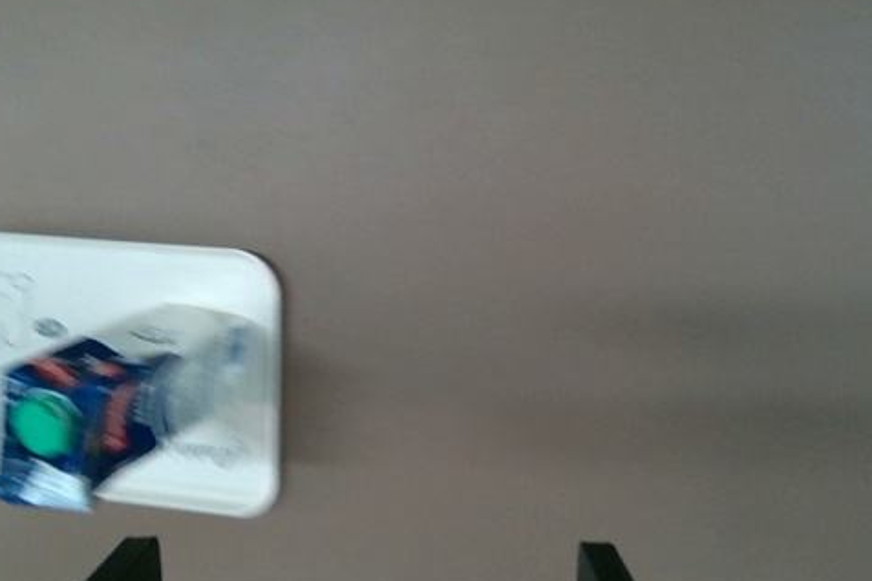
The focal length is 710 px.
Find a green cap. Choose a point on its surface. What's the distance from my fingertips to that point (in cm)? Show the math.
Where the fingertips would meet: at (376, 560), depth ≈ 16.4 cm
Green cap: at (42, 419), depth ≈ 37.8 cm
Ahead = object depth − fingertip depth = 37.8 − 16.4 = 21.4 cm
Right of the fingertips ≈ -19.4 cm
Down from the fingertips ≈ 0.3 cm
Total distance = √(ahead² + right² + down²) = √(21.4² + (-19.4)² + 0.3²) = 28.9 cm
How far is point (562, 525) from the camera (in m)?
0.551
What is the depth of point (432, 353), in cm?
54.3
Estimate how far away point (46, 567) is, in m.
0.633
